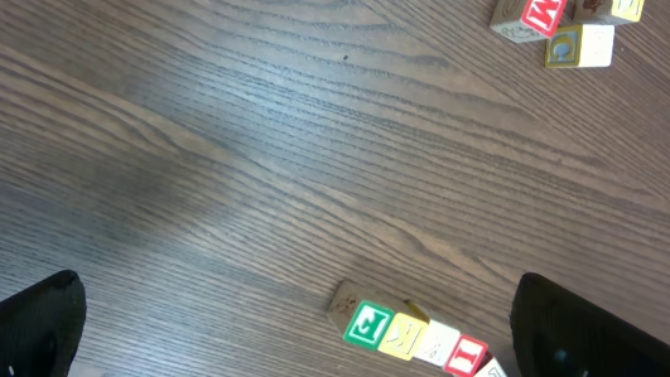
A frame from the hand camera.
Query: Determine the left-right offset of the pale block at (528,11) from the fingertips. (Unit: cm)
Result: right by 15.8
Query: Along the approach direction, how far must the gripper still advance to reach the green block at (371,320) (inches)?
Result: 4.9
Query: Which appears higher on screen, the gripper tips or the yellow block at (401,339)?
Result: the gripper tips
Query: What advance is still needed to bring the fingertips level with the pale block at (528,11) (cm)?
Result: 21.6
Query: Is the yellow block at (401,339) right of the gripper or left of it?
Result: right
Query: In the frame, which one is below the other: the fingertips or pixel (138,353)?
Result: pixel (138,353)
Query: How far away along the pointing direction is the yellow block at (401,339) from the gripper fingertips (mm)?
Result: 125
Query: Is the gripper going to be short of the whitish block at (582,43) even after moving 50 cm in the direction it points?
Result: nope
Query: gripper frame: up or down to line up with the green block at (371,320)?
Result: down
